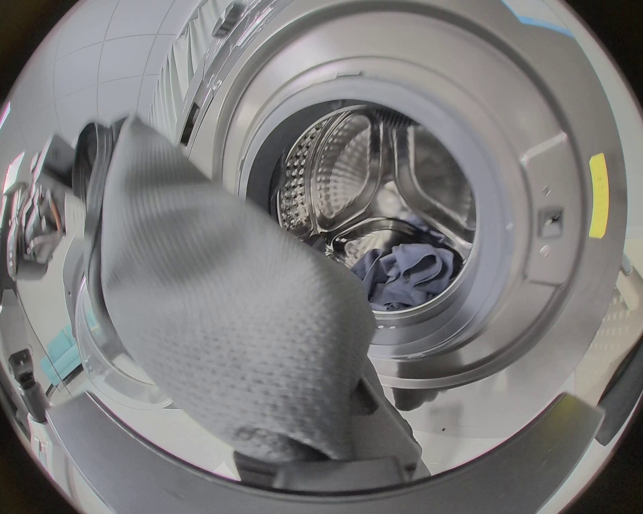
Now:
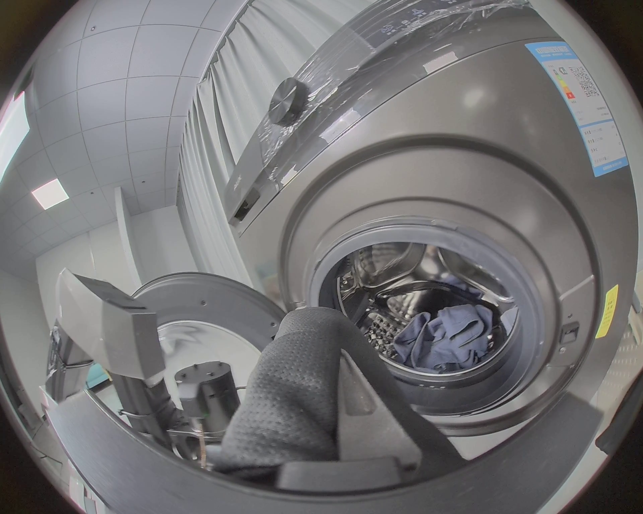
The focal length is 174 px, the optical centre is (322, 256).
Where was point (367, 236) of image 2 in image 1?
[280, 111]
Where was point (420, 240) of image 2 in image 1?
[327, 96]
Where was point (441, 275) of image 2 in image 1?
[400, 215]
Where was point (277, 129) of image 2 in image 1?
[218, 43]
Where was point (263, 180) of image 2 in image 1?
[202, 91]
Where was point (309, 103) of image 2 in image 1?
[242, 13]
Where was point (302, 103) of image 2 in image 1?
[238, 16]
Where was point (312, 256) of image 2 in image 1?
[240, 157]
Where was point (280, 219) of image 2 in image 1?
[214, 125]
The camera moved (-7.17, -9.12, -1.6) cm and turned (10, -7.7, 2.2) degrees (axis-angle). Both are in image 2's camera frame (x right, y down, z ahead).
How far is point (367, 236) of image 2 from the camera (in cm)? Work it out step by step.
In image 1: (280, 111)
Lens distortion: too large to triangulate
Estimated depth: about 17.6 cm
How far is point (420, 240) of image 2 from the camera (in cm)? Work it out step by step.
In image 1: (327, 96)
Lens distortion: too large to triangulate
Estimated depth: about 14.2 cm
